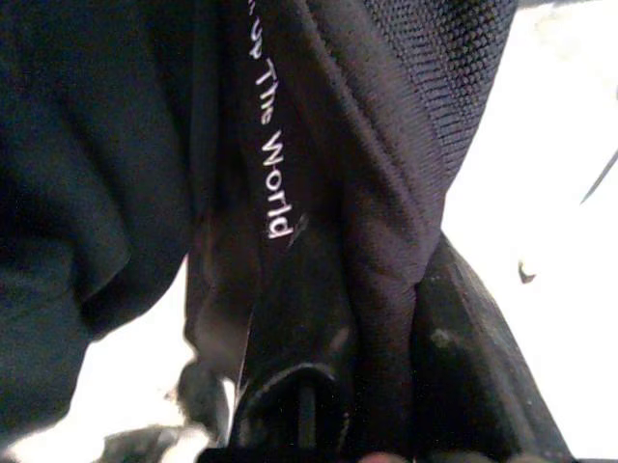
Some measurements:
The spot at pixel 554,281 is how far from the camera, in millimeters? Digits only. 748
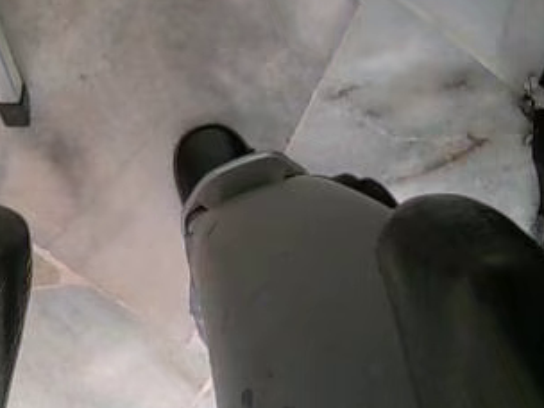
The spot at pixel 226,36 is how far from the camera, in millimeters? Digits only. 589
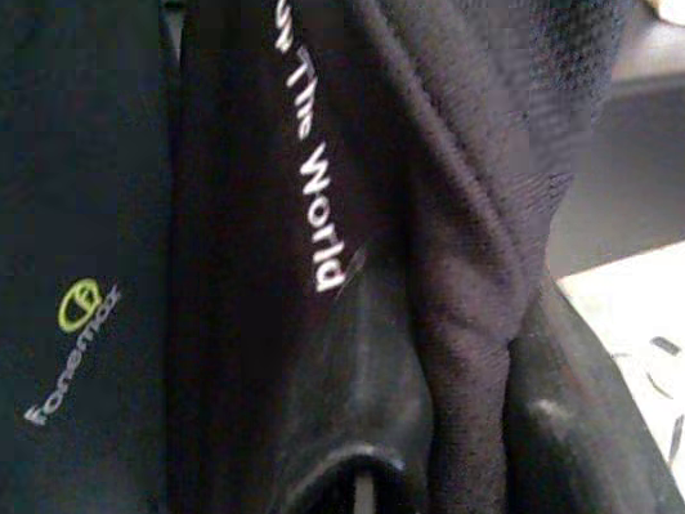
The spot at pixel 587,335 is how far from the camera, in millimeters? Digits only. 65
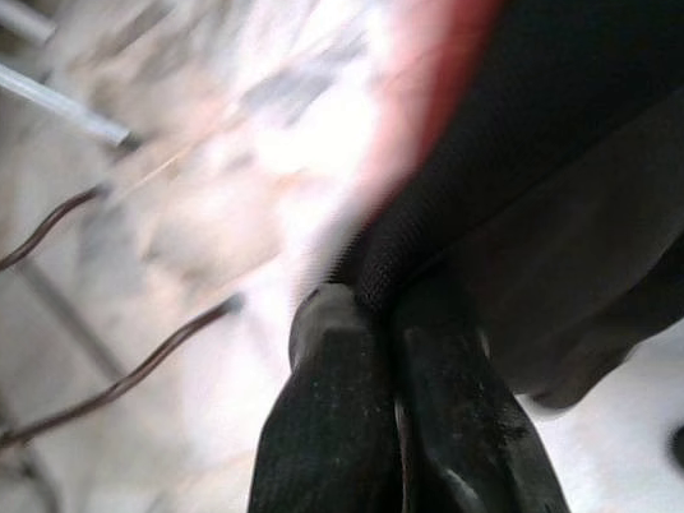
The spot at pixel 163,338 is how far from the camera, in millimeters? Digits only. 950
